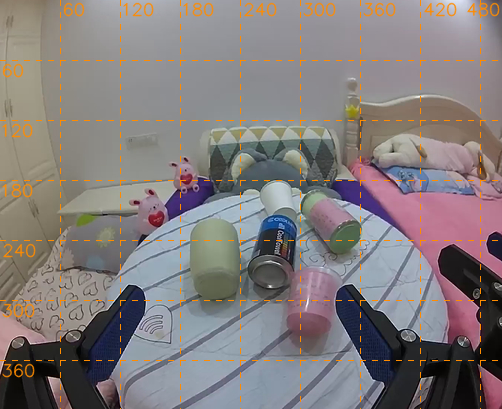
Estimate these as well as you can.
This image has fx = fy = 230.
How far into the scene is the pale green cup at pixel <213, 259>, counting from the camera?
about 0.287 m
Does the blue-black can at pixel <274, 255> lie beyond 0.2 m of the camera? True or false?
true
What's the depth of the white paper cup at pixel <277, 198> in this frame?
about 0.449 m
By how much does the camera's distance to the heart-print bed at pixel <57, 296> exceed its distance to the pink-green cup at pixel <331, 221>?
about 0.377 m
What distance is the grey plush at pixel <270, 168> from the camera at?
about 1.026 m
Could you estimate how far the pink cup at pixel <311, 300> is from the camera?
about 0.226 m
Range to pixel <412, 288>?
about 0.272 m
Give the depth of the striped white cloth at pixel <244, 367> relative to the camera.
about 0.201 m
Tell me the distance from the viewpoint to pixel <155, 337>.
about 0.231 m
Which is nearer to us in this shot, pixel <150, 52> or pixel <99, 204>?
pixel <150, 52>
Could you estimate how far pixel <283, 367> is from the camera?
about 0.199 m
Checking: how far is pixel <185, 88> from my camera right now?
about 1.178 m
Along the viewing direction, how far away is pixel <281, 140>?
about 1.138 m
